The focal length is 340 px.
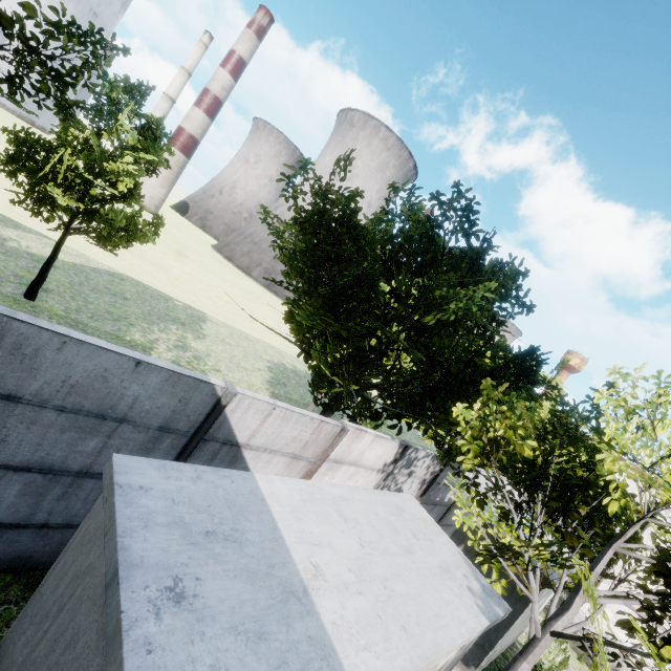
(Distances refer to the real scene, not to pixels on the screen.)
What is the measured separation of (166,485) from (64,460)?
2.38 m

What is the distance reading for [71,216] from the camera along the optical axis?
10680 millimetres

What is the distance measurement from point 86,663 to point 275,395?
51.3 ft

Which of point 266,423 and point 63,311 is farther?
point 63,311

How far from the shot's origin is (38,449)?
4.09 m

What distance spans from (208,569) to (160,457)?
9.84 ft

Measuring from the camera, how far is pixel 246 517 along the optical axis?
130 inches

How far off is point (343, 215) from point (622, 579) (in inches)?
374

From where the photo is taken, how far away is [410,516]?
579cm

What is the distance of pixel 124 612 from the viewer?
1985 mm

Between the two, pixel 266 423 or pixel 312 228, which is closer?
pixel 266 423

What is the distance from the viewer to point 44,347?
3609 millimetres

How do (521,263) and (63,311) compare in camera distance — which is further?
(63,311)

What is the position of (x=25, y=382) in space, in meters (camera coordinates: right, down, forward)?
(-3.39, 0.51, 3.68)

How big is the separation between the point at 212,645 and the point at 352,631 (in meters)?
1.35

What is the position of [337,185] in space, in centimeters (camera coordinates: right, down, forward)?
(35, -3380, 7538)

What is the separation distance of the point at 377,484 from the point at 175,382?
6659 millimetres

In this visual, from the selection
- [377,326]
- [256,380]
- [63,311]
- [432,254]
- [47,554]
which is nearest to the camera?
[47,554]

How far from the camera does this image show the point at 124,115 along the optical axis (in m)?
9.88

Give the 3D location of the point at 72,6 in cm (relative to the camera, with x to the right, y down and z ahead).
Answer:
(-4450, -5569, 5684)

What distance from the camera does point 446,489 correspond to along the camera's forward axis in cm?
1210

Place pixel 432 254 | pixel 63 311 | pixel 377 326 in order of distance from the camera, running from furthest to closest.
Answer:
1. pixel 63 311
2. pixel 377 326
3. pixel 432 254

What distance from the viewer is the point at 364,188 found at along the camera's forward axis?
251ft
